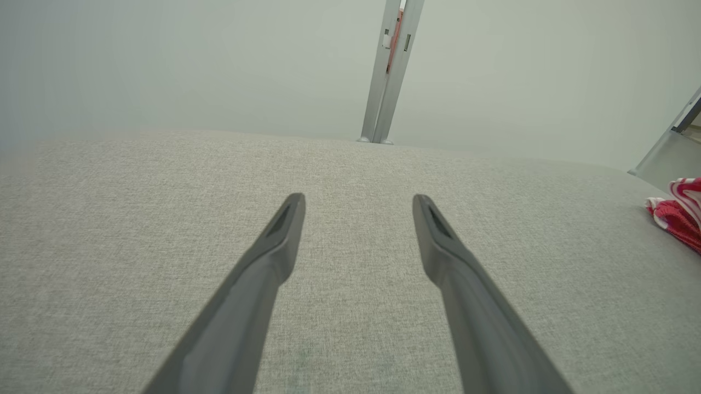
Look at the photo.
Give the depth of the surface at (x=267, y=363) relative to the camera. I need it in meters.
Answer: 0.148 meters.
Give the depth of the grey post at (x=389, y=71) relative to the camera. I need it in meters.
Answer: 0.634 meters.
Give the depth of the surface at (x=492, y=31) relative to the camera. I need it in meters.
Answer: 0.605 meters.
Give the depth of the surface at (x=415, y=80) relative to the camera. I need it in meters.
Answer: 0.652 meters.
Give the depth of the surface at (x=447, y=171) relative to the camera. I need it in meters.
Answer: 0.363 meters.
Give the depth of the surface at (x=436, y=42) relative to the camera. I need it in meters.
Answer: 0.605 meters.
